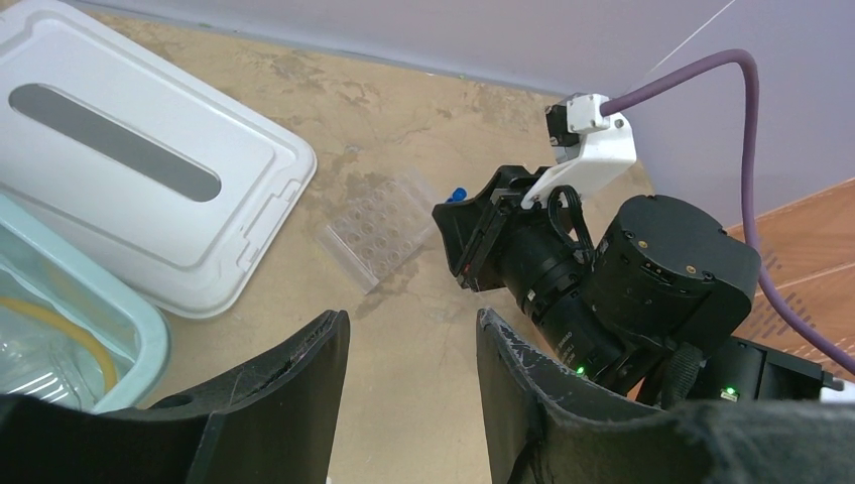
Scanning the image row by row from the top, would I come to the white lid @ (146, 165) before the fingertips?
yes
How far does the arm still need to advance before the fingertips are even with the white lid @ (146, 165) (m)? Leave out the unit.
0.220
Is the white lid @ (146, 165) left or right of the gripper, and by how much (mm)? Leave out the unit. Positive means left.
241
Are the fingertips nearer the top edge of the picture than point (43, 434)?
yes
